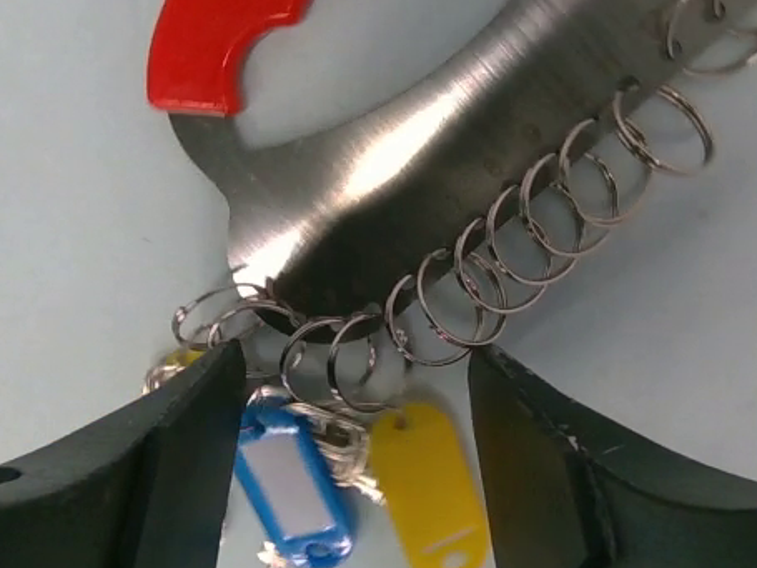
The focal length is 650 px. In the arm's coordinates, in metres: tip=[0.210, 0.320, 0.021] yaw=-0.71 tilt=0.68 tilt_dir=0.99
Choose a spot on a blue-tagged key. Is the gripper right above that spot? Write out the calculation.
Blue-tagged key: pixel (280, 467)
Going straight down, the gripper lands at: (358, 349)
Gap right in the image ~ -0.019 m
Gap up in the image ~ -0.030 m
Image right, in the arm's axes = (cos(yaw), sin(yaw)) = (cos(-0.71), sin(-0.71)) = (0.758, -0.652)
Image up, in the arm's axes = (-sin(yaw), cos(yaw)) = (0.652, 0.758)
Move = gap right * image right + gap up * image up = -0.019 * (0.758, -0.652) + (-0.030) * (0.652, 0.758) = (-0.034, -0.010) m
New position = tip + move = (0.210, 0.320) + (-0.034, -0.010) = (0.176, 0.310) m
Length of the move = sqrt((-0.034)**2 + (-0.010)**2) = 0.035 m
Lined up (within 0.02 m)? 0.035 >= 0.02, so no
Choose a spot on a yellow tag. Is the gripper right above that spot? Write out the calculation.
Yellow tag: pixel (421, 470)
Going straight down, the gripper lands at: (358, 349)
Gap right in the image ~ 0.015 m
Gap up in the image ~ -0.028 m
Image right, in the arm's axes = (cos(yaw), sin(yaw)) = (cos(-0.71), sin(-0.71)) = (0.758, -0.652)
Image up, in the arm's axes = (-sin(yaw), cos(yaw)) = (0.652, 0.758)
Move = gap right * image right + gap up * image up = 0.015 * (0.758, -0.652) + (-0.028) * (0.652, 0.758) = (-0.007, -0.031) m
New position = tip + move = (0.210, 0.320) + (-0.007, -0.031) = (0.203, 0.289) m
Length of the move = sqrt((-0.007)**2 + (-0.031)**2) = 0.032 m
Lined up (within 0.02 m)? 0.032 >= 0.02, so no
